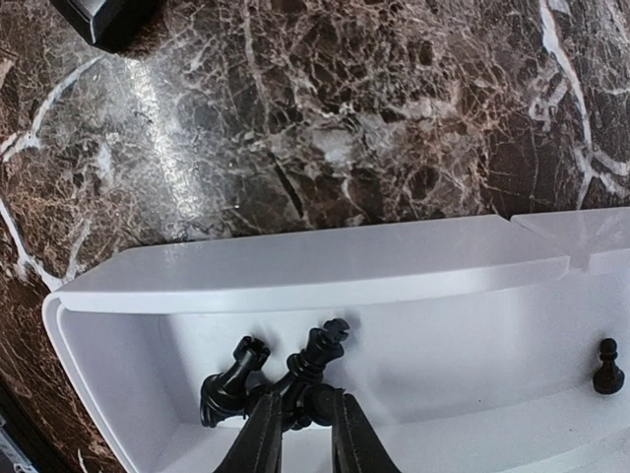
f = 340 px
What distance is the white tray at pixel column 479, row 315 from the camera at? In centimetres, please. Round it.
10
On which side, left or right, of the fingers is the white tray at pixel column 479, row 315?
right
